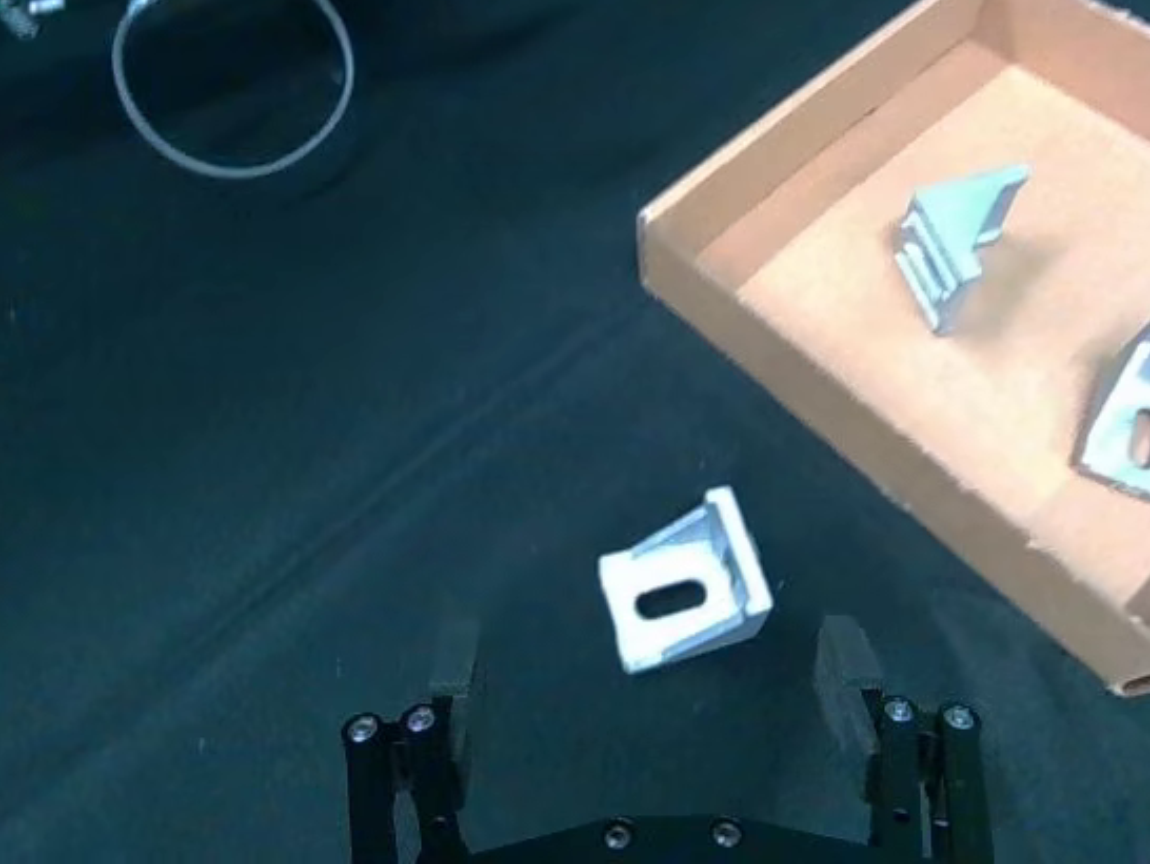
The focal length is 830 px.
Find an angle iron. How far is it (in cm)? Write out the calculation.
Position in the image: (685, 580)
Endpoints: (663, 529), (703, 651)
Apparent span = sqrt((703 - 663)^2 + (651 - 529)^2) = 128 px
Real span ≈ 3.6 cm
Depth = focal length * real span / apparent span = 830 * 3.6 / 128 = 23.3 cm
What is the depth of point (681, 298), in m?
0.290
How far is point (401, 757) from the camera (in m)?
0.132
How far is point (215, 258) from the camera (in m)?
0.324
